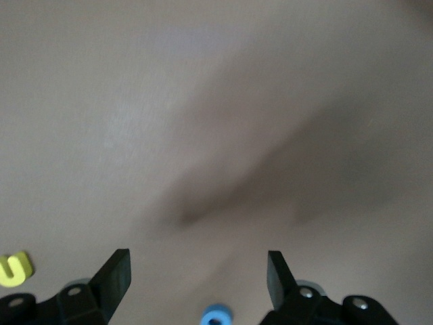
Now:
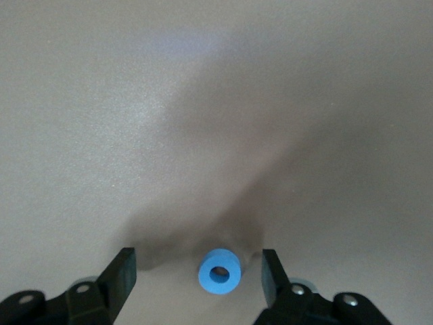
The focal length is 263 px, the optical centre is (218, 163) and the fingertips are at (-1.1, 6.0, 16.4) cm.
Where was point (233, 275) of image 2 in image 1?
[225, 322]
